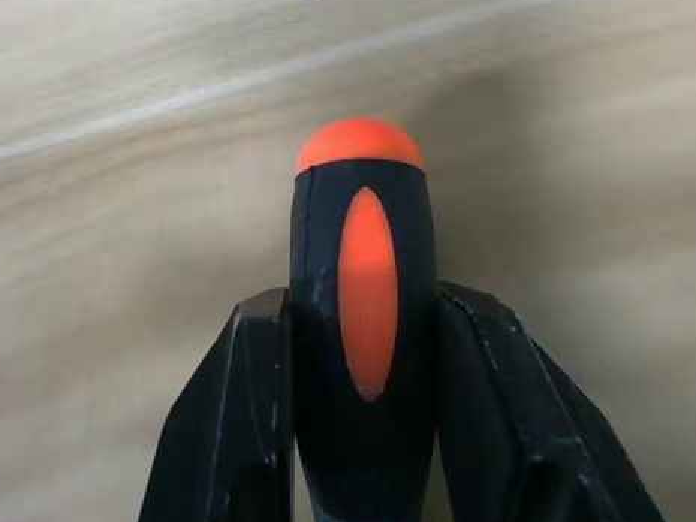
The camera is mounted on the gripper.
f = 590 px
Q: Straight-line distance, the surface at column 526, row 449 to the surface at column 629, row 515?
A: 12 mm.
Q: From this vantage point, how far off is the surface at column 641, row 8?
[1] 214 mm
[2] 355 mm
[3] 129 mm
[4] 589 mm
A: 3
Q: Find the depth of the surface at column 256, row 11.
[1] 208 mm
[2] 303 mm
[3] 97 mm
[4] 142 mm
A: 4
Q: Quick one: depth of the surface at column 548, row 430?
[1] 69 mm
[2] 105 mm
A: 1
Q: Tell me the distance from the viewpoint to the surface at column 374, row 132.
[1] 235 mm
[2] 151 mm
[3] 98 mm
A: 3
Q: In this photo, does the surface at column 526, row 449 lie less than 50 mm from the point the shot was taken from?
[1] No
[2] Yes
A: 1
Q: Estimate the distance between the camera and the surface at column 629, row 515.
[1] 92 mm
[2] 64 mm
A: 2
